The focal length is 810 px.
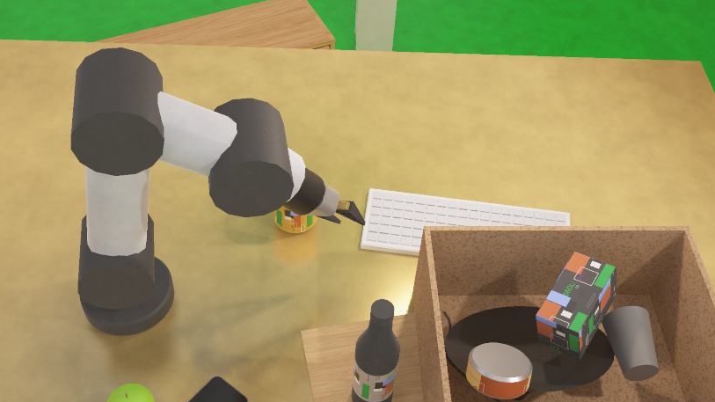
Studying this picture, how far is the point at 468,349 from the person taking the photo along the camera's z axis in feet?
3.948

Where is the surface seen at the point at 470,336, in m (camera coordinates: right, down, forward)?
(0.172, 0.207, 1.235)

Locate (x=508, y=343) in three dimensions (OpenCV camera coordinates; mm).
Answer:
(230, 216, 1226)

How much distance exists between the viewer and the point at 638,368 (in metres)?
1.105

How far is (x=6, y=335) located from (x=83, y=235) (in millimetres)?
210

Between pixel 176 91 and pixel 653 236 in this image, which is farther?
pixel 176 91

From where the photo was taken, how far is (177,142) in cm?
98.6

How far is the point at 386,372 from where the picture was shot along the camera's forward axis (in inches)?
42.54

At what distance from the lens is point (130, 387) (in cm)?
111.9

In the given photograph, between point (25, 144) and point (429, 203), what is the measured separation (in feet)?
2.473

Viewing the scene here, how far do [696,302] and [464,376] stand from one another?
353 millimetres

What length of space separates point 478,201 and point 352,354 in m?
0.381

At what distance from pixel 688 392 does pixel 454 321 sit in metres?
0.358

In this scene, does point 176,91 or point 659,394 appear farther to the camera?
point 176,91

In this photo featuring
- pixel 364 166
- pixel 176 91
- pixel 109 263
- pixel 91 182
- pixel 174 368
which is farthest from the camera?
pixel 176 91

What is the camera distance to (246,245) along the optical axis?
1363 mm

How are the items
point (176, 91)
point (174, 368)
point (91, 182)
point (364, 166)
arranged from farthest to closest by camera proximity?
point (176, 91) > point (364, 166) > point (174, 368) > point (91, 182)

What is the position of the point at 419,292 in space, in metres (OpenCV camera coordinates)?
(0.095, 0.139, 1.226)

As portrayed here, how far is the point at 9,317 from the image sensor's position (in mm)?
1250

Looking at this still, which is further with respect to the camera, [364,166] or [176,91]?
[176,91]

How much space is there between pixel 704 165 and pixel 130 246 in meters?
1.072

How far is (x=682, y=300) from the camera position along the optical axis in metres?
1.210

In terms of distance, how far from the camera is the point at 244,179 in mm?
1012
